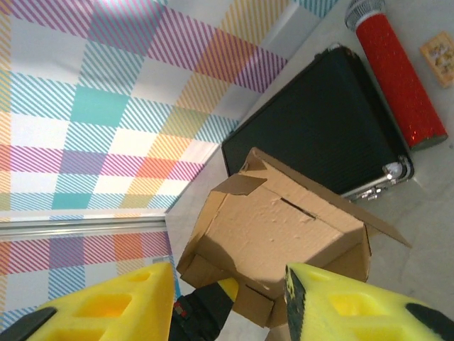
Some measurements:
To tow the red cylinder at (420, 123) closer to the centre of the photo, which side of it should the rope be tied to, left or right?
left
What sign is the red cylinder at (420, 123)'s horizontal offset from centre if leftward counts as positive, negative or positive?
negative
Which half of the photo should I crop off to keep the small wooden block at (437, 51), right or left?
left
